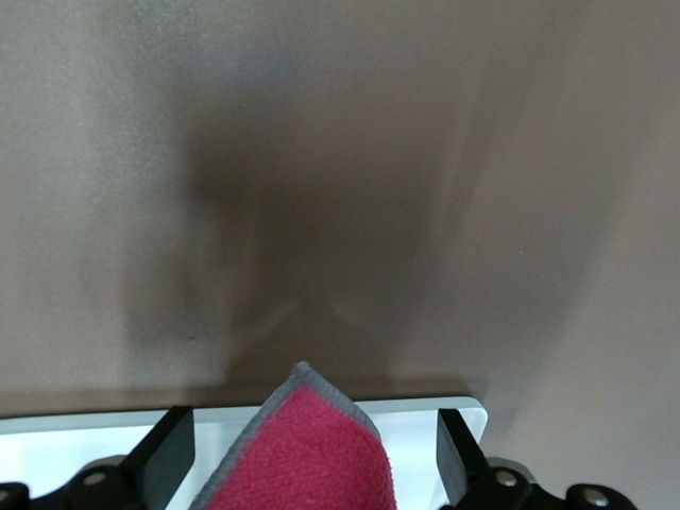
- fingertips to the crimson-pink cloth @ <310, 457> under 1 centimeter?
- No
